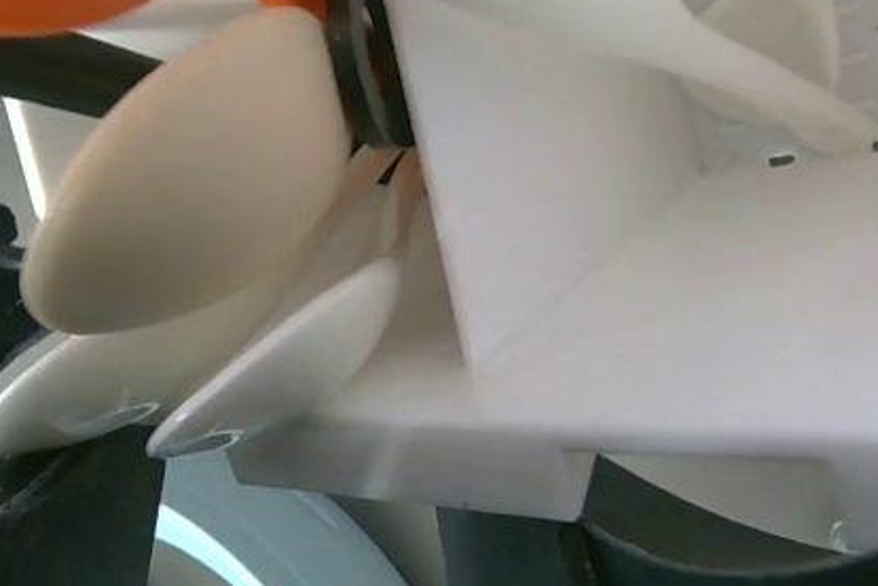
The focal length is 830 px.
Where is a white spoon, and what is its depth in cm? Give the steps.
Pixel: (212, 168)
Edge pixels: (30, 310), (330, 77)
Size in pixels = sqrt((330 - 30)^2 + (310 - 77)^2) = 380 px
Real size: about 3.6 cm
Depth = focal length * real size / size in pixels = 830 * 3.6 / 380 = 7.9 cm
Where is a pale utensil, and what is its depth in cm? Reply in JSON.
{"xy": [301, 360], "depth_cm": 8.7}
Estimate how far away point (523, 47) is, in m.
0.103
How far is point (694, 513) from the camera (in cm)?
7.8
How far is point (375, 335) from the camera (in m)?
0.093
